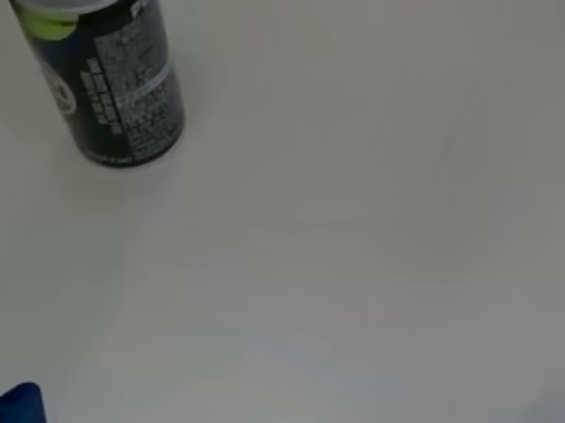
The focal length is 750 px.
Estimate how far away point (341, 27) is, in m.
0.387
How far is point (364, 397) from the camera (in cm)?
29.6
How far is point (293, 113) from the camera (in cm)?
36.0
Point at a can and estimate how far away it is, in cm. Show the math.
Pixel: (100, 41)
Edges: (37, 59), (162, 17)
Span in pixels = sqrt((162 - 37)**2 + (59 - 17)**2) = 132 px
Physical span ~ 4.9 cm
Distance from the camera = focal length * physical span / span in pixels = 750 * 4.9 / 132 = 27.8 cm
